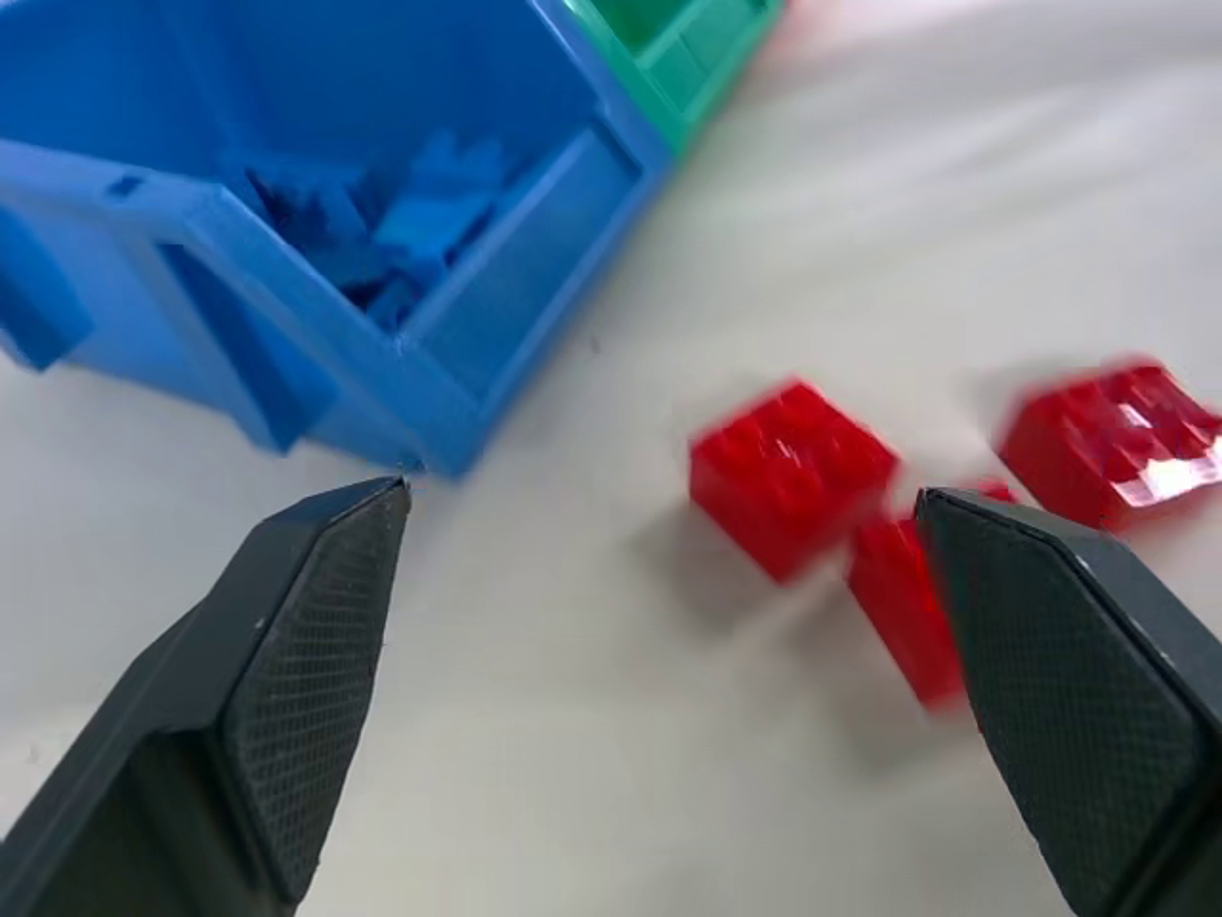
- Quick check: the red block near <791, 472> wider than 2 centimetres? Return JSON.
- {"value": true}
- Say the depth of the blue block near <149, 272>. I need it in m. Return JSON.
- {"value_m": 0.155}
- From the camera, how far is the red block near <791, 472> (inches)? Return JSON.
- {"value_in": 6.1}
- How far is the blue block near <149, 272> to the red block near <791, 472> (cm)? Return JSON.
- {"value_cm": 13.9}
